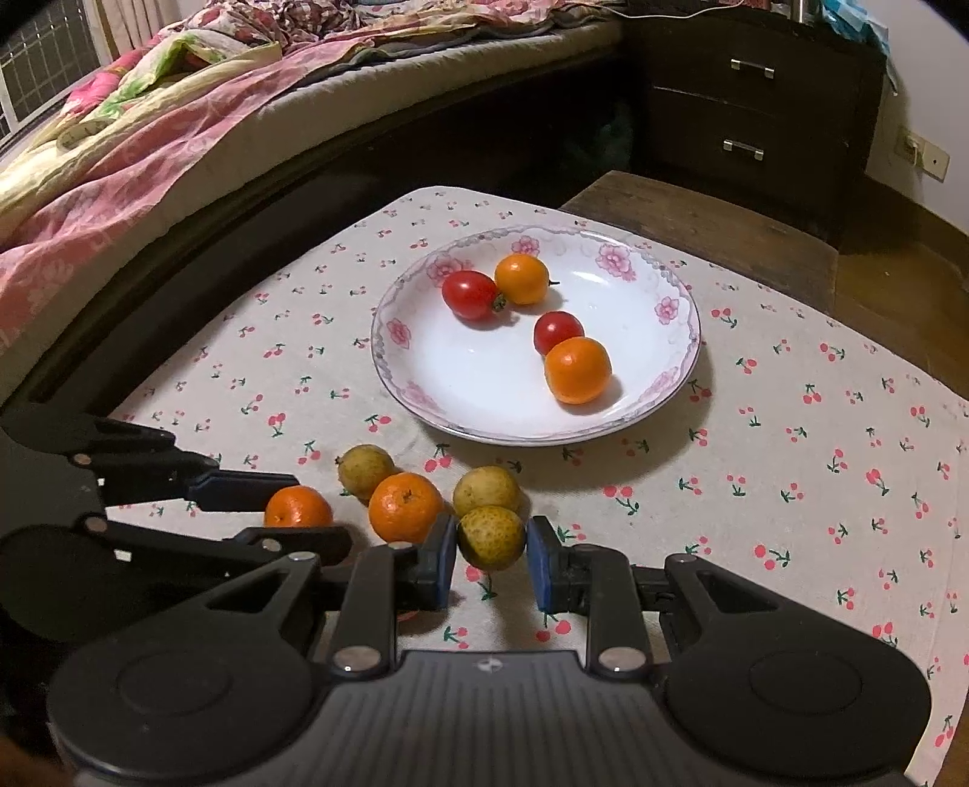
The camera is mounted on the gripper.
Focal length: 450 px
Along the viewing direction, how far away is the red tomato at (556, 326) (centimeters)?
24.0 centimeters
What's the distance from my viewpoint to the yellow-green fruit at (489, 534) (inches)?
5.4 inches
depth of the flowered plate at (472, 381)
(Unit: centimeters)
25.5 centimeters
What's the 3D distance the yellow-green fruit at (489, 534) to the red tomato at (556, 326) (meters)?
0.140 meters
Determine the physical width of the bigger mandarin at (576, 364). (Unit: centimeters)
3.4 centimeters
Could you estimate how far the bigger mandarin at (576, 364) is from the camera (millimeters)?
217 millimeters
